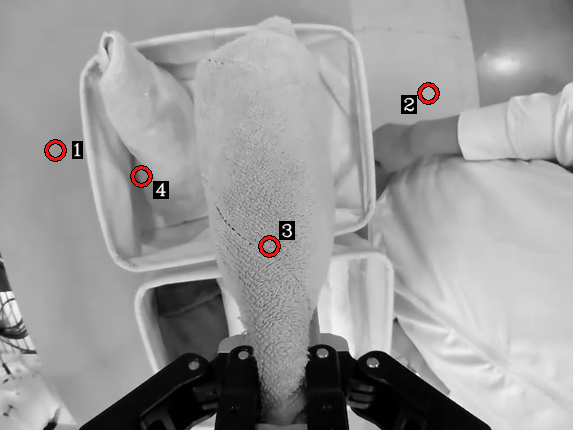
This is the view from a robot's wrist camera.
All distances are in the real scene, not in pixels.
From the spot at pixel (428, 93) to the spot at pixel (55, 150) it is 1.48 m.
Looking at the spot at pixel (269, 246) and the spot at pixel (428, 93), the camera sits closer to the spot at pixel (269, 246).
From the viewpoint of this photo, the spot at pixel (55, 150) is 0.37 m away.
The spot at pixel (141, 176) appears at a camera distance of 0.35 m.
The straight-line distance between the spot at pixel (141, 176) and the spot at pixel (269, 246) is 0.29 m.
